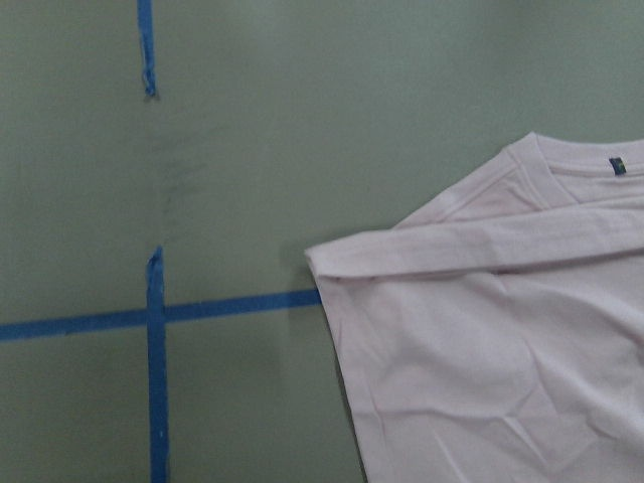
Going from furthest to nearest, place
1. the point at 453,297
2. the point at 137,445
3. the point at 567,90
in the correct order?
1. the point at 567,90
2. the point at 453,297
3. the point at 137,445

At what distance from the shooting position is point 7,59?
1.031 ft

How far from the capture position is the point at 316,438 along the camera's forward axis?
0.26 metres

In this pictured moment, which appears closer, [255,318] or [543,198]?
[255,318]

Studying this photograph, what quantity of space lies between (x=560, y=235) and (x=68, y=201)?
1.006ft

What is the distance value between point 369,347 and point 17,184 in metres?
0.24

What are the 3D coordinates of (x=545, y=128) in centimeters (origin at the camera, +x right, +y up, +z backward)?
(15.1, 7.9, -31.7)

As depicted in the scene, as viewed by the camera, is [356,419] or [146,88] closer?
[356,419]

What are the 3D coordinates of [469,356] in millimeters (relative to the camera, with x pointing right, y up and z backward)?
(85, -65, -270)

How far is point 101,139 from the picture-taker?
0.986 ft

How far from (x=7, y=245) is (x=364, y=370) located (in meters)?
0.22

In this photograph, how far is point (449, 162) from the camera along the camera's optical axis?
0.31 metres

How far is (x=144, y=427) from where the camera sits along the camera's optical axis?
253 mm

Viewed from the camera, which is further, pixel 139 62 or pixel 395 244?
pixel 139 62

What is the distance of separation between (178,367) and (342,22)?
25.7 centimetres

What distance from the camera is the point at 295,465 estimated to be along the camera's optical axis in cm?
25.1

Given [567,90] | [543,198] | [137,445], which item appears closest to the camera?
[137,445]

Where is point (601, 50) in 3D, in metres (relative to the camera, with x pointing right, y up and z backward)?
(0.202, 0.140, -0.337)

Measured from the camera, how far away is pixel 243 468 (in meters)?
0.25

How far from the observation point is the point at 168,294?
10.81 inches

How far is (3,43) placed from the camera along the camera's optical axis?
318 mm

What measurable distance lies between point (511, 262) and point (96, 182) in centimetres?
26.2

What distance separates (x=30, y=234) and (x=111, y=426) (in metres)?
0.12
